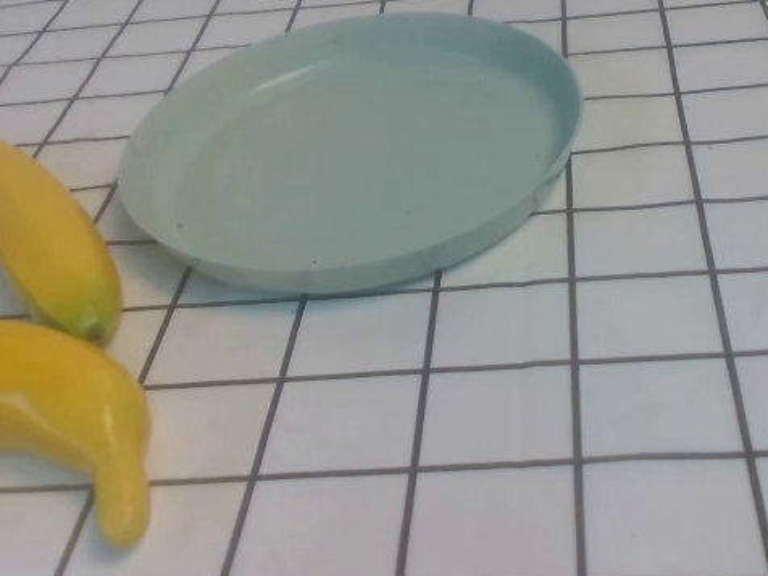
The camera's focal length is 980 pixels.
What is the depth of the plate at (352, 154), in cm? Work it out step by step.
Actual size ≈ 17.6 cm
Opposite edges: (123, 201), (580, 110)
Size in the image = √((580 - 123)² + (201 - 110)²) = 466 px
Distance from the camera = focal length × actual size / size in the image = 980 × 17.6 / 466 = 37.0 cm
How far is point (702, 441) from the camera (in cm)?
27.4
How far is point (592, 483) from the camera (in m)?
0.27
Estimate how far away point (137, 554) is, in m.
0.27
